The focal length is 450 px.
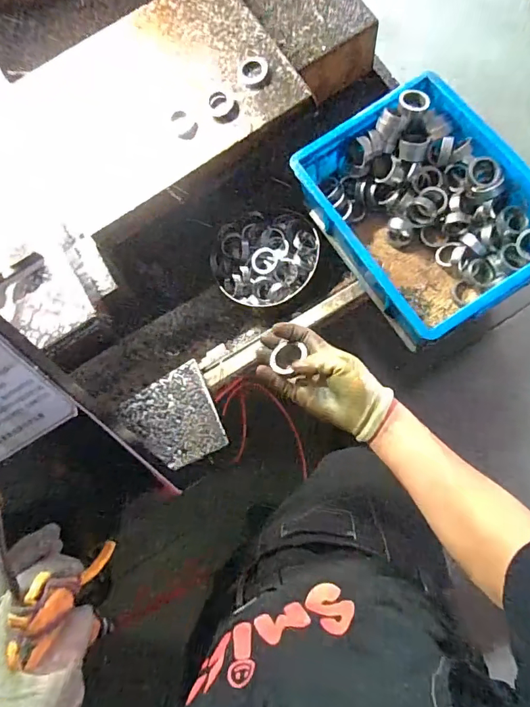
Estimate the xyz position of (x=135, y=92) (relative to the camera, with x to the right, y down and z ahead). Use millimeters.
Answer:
(-214, -436, 707)

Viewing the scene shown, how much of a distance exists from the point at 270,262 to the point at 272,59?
320 millimetres

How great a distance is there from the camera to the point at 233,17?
67.5 centimetres

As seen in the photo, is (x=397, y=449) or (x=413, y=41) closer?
(x=397, y=449)

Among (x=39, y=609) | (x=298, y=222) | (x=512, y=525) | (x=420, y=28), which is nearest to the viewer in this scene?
(x=39, y=609)

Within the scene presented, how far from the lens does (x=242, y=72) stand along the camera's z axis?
25.71 inches

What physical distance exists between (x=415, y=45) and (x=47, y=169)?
1.42 metres

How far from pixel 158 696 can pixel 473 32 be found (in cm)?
193.6

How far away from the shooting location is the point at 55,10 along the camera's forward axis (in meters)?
0.96

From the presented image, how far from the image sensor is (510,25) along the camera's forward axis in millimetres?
1397

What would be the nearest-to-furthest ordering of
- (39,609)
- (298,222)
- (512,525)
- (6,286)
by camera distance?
(39,609)
(512,525)
(6,286)
(298,222)

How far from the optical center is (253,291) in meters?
0.78

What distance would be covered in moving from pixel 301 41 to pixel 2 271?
0.60m

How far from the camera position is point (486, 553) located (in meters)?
0.40

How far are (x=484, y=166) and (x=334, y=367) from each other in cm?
41.6

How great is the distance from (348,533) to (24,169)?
674mm

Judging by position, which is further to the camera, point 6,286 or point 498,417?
point 498,417

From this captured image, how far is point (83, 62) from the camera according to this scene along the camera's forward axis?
700 mm

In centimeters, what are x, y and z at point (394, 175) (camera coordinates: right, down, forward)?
(20.3, -28.0, 66.1)

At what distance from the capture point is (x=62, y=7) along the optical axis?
0.96 meters

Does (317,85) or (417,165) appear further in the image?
(317,85)

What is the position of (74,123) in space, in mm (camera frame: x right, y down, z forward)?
(-305, -372, 696)

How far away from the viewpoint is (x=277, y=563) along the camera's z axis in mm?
494
